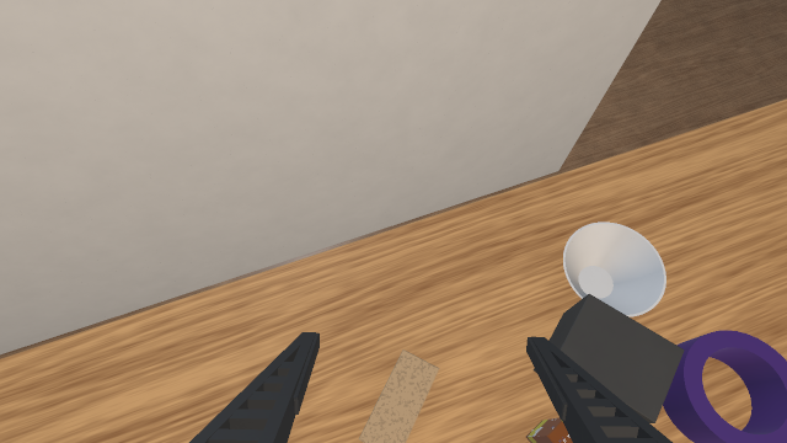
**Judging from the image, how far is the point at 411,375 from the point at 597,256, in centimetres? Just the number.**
25.7

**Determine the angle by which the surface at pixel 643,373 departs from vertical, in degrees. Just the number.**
90

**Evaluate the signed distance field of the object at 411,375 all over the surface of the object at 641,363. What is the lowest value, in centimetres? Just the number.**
10.2

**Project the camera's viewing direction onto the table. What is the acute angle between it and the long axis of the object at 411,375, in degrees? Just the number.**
28

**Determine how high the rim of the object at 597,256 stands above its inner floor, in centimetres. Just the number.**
4.7

